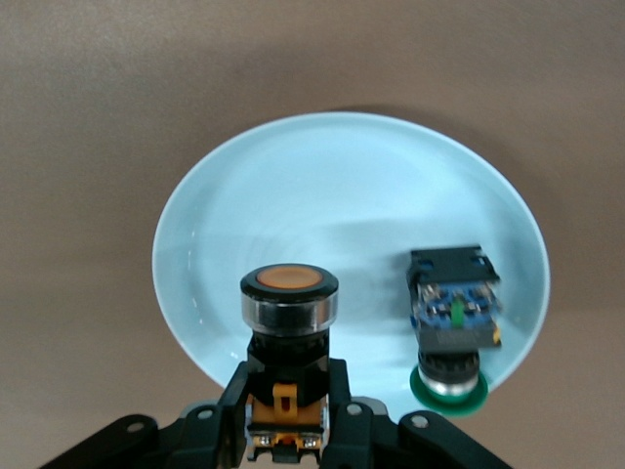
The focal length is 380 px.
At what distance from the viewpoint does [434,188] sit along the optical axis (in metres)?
0.162

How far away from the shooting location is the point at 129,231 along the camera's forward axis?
7.74 inches

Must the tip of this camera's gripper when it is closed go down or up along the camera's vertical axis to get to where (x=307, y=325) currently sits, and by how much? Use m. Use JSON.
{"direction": "up", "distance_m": 0.033}

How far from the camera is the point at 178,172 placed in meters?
0.177

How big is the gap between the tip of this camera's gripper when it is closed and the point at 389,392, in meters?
0.086

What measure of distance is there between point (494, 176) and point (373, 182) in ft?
0.157

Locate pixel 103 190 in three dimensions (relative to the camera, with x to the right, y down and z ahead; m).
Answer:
(-0.105, -0.024, 0.186)

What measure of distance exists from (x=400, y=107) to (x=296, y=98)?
0.042m

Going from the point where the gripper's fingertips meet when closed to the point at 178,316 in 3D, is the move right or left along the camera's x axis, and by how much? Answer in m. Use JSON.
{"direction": "left", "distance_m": 0.063}

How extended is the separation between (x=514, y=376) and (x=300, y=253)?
141mm

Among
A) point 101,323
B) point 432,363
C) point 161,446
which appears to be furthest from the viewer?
point 101,323

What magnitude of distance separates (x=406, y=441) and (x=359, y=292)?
0.094 meters

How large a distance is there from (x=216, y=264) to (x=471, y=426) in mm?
188

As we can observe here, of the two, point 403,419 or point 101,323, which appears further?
point 101,323

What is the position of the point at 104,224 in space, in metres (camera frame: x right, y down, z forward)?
(-0.111, -0.008, 0.197)

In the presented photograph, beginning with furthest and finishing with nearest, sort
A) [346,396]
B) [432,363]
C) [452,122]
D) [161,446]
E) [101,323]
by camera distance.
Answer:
[101,323], [432,363], [452,122], [346,396], [161,446]

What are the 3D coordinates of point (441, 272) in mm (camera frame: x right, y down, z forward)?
(54, 14, 161)

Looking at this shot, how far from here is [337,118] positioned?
0.463 ft

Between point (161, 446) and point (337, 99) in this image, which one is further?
point (337, 99)

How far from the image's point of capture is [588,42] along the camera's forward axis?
131mm

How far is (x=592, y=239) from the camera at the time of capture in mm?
167

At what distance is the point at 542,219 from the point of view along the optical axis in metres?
0.165

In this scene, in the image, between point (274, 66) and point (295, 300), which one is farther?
point (274, 66)

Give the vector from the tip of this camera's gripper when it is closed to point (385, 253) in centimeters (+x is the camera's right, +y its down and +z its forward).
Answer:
(4.4, -5.5, 1.7)

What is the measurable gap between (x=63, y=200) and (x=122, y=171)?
0.135 ft

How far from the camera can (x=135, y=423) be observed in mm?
110

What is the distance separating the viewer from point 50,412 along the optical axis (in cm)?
29.3
